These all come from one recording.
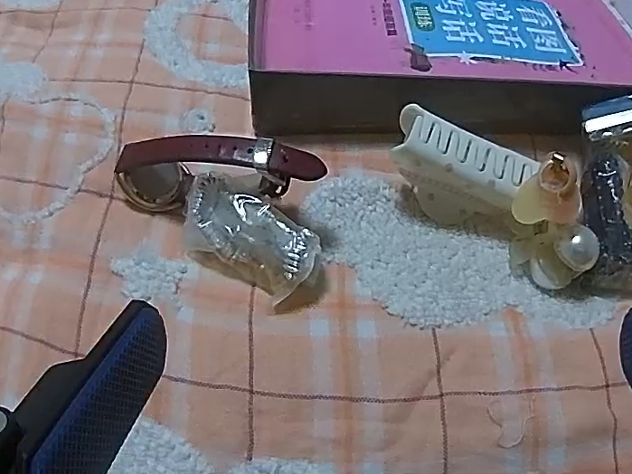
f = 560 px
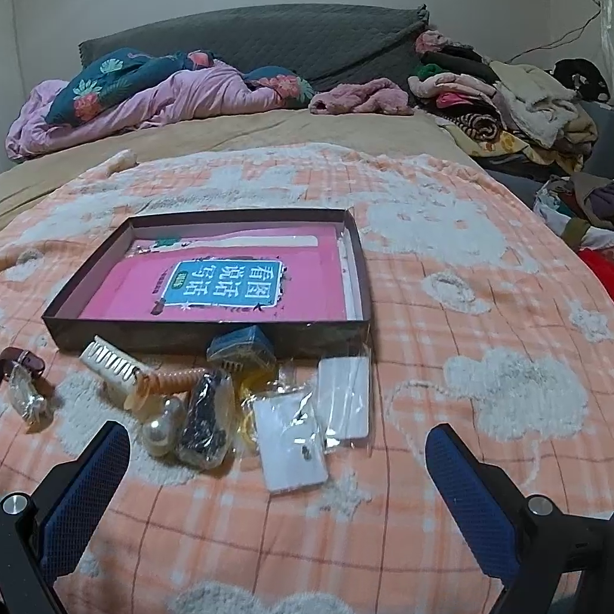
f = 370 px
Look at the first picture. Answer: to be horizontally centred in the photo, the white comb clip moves left.
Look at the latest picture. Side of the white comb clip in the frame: left.
